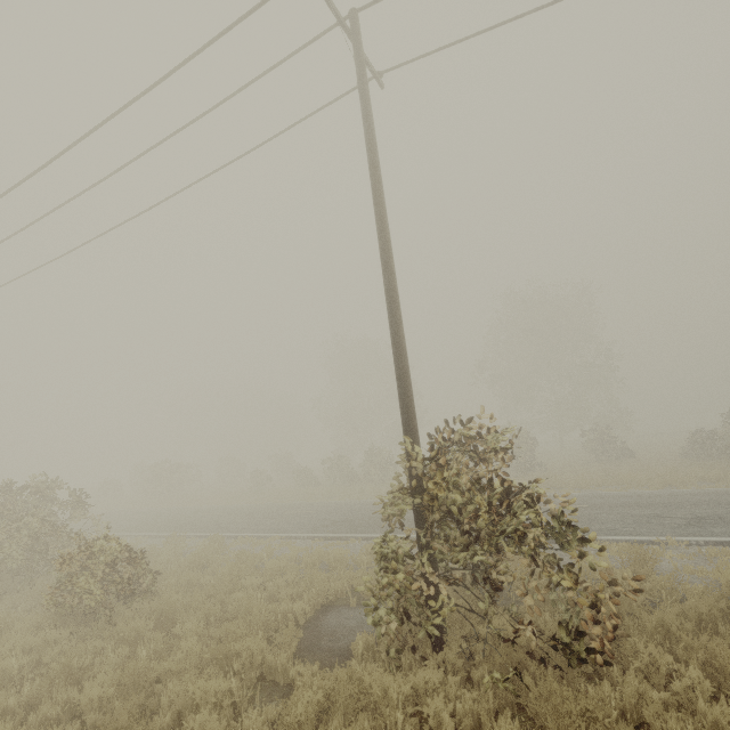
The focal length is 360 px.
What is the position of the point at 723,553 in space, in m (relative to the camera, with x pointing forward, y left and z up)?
(8.21, -8.07, -4.25)

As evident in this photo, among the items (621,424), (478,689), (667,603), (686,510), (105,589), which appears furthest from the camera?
(621,424)

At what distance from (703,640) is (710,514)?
7.68 meters

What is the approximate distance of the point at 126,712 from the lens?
459 cm

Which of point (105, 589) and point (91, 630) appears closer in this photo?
point (91, 630)

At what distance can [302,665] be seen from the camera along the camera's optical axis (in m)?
5.62

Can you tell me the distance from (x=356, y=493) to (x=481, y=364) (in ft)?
75.6

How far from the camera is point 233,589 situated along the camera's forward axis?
8.73 metres

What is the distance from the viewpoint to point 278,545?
42.4 ft

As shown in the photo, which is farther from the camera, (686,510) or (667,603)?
(686,510)

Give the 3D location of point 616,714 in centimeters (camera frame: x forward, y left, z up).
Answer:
(398, -274, -381)

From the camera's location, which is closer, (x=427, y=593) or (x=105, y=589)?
(x=427, y=593)

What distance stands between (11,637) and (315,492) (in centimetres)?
1958

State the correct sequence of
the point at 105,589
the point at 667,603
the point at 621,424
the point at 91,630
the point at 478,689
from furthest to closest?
the point at 621,424 > the point at 105,589 > the point at 91,630 > the point at 667,603 > the point at 478,689

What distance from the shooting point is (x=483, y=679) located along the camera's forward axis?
4871 mm

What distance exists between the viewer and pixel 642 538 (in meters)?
9.52

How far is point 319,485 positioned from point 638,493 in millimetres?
20795

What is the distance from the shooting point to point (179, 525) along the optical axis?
59.7ft

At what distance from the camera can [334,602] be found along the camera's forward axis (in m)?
8.39

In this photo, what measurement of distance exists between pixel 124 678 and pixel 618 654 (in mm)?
7088

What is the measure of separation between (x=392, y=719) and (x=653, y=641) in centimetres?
403
